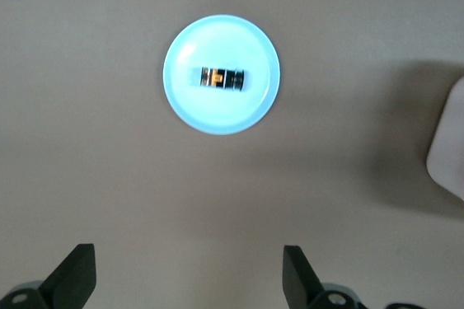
On the wrist camera, does the arm need to shift up or down to be pointed dead at the light blue plate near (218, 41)? Up.
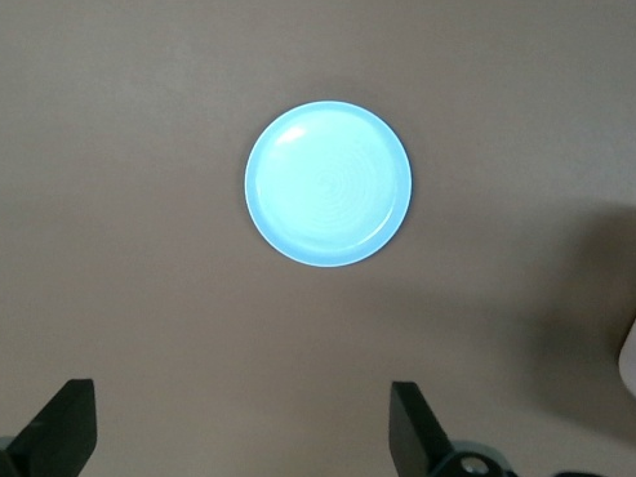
On the wrist camera, does the arm need to shift up or down to be pointed dead at the light blue plate near (328, 183)? Up.
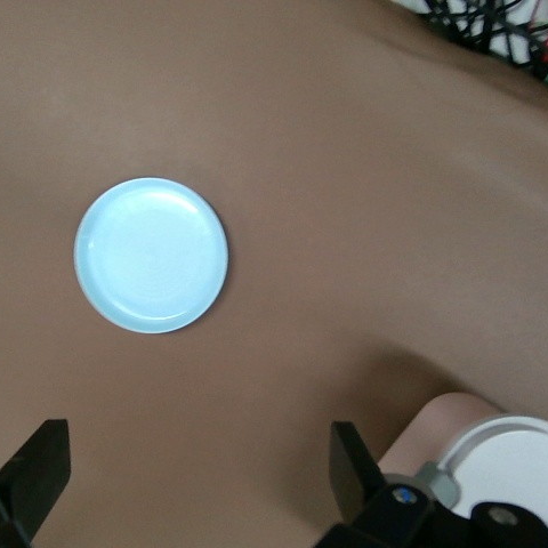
On the wrist camera, does the arm need to shift up or down to be pointed dead at the light blue plate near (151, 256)? Up.
